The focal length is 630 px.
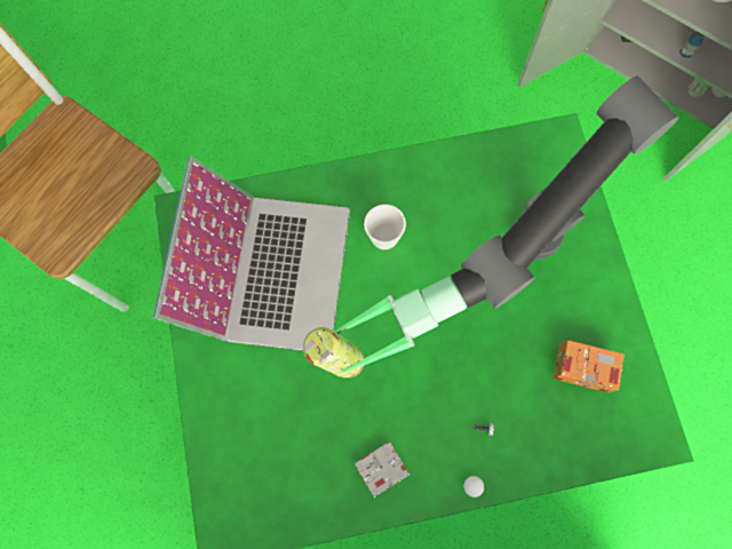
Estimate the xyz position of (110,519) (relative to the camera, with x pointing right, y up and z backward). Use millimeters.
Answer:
(-808, -776, -2000)

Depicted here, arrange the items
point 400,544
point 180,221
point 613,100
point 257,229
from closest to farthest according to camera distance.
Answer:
1. point 613,100
2. point 180,221
3. point 257,229
4. point 400,544

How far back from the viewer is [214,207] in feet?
4.454

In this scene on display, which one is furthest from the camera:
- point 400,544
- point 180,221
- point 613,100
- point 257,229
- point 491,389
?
point 400,544

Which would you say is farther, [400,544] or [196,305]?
[400,544]

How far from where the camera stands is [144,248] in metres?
2.250

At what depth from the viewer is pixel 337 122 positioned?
237.5 cm

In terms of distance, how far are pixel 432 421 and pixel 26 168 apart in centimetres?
137.8

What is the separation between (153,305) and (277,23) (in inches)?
47.53

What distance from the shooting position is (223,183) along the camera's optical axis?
1385 mm

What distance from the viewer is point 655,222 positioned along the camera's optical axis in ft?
7.357

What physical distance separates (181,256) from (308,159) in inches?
45.07

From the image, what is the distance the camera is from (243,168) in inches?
91.71

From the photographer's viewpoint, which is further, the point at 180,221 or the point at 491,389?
the point at 491,389

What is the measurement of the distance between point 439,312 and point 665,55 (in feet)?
5.604

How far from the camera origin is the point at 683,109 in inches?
92.54

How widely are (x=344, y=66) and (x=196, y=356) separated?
4.820 feet

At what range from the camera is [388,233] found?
1453mm

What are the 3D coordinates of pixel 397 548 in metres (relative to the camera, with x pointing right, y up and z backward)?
(0.098, -0.849, -1.962)

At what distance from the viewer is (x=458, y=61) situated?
2439 millimetres

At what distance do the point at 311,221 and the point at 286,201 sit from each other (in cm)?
7.7

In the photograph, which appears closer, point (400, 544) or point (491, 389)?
point (491, 389)

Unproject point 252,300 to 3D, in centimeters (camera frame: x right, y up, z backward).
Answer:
(-25.3, -5.7, -140.7)
